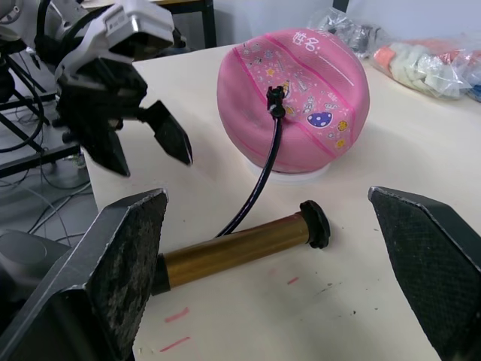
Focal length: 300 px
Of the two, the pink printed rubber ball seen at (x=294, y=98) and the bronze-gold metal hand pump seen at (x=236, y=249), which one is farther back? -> The pink printed rubber ball, by depth.
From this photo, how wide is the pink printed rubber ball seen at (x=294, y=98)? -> Just about 15.0 cm.
